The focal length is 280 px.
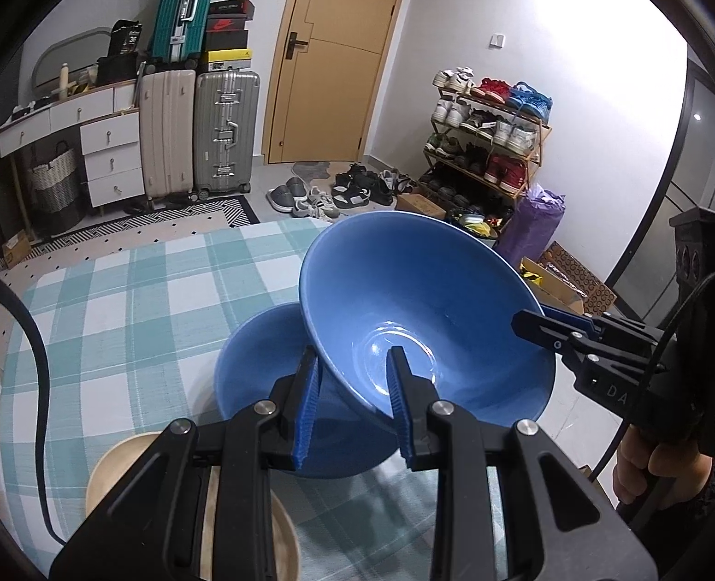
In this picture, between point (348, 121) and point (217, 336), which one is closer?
point (217, 336)

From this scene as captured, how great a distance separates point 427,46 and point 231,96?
1973mm

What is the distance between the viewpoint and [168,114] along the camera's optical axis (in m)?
1.165

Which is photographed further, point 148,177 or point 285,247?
point 148,177

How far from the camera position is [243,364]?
0.964 feet

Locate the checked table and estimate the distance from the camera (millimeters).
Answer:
[131,290], 416 millimeters

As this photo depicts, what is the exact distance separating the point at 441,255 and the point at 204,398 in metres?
0.353

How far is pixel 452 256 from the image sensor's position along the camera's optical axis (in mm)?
247

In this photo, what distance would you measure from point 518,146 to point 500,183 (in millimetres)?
284

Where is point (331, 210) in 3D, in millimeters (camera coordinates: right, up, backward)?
(-179, 553, -1908)

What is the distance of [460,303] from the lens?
245mm

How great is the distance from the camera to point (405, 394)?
0.096 metres

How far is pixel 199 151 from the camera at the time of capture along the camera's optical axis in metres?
1.470

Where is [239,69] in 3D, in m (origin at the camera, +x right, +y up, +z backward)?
(-0.779, 1.448, -1.312)

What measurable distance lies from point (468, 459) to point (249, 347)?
11.37 inches

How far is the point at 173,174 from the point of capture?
146.3 centimetres

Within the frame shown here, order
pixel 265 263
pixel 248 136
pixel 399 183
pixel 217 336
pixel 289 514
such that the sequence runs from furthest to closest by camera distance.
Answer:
pixel 399 183
pixel 248 136
pixel 265 263
pixel 217 336
pixel 289 514

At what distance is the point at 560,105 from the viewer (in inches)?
47.41
